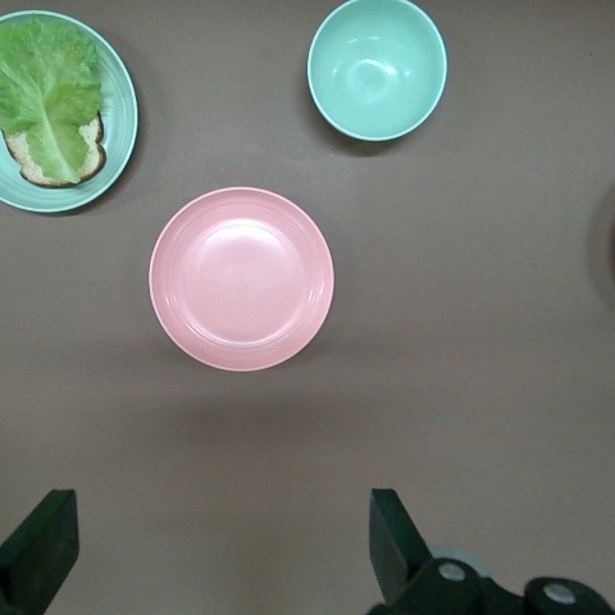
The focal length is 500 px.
Determine the physical width of the pink plate. Report lengths in centimetres.
19.7 centimetres.
what's the real distance the green bowl seen at (376, 67) to the pink plate seen at (242, 278)
Report lengths in centimetres.
26.5 centimetres.
